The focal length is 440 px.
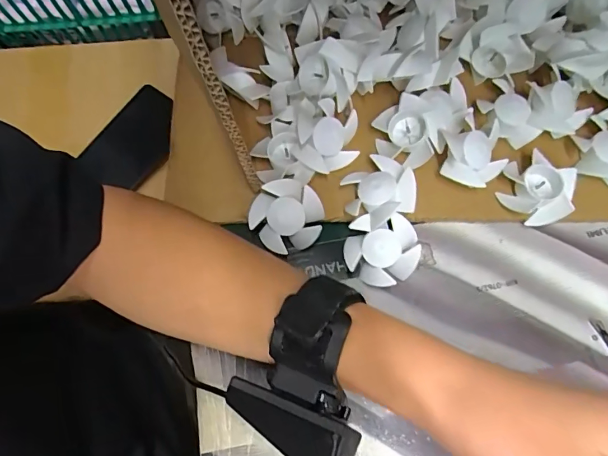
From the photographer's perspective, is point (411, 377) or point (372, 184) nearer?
point (411, 377)

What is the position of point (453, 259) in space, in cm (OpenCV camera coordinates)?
(9.7, 2.1, 28.7)

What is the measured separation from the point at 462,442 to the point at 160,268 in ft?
0.55

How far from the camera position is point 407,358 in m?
0.19

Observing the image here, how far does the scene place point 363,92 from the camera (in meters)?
0.31

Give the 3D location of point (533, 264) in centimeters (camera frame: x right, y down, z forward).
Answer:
(14.9, 2.3, 28.6)

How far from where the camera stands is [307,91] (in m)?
0.29

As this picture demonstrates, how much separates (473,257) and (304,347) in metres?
0.15

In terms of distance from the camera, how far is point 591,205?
11.46 inches

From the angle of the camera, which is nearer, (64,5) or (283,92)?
(283,92)

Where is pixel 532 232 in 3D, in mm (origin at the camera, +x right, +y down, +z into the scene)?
(151, 3, 290)

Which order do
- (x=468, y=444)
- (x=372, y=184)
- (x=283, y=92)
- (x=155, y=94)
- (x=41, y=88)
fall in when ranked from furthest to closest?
1. (x=41, y=88)
2. (x=155, y=94)
3. (x=283, y=92)
4. (x=372, y=184)
5. (x=468, y=444)

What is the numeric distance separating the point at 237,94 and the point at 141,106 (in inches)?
9.32

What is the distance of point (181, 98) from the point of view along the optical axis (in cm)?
33.3

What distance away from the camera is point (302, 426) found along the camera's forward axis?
0.21 meters

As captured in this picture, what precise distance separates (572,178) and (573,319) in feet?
0.29

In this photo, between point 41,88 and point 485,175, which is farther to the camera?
point 41,88

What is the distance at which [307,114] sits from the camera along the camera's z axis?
0.29 meters

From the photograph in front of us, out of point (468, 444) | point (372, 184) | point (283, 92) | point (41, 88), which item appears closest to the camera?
point (468, 444)

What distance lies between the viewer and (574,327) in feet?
0.90

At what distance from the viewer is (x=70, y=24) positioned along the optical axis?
0.63 metres

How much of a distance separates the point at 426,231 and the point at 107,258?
7.75 inches

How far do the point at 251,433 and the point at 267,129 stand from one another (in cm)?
19.6
